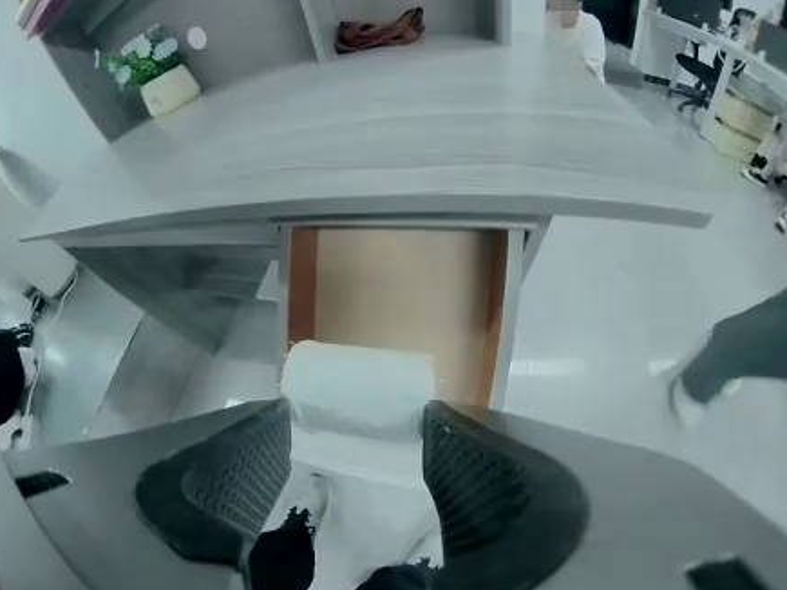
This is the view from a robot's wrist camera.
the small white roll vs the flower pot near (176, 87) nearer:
The small white roll
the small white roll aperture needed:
1.1 inches
